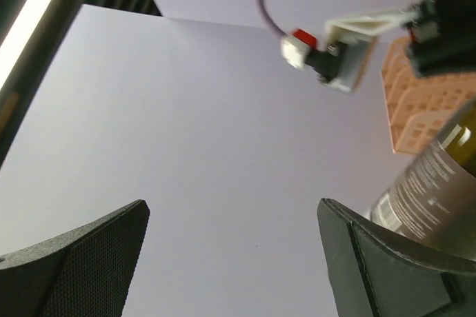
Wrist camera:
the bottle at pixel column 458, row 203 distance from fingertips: 5.4 inches.
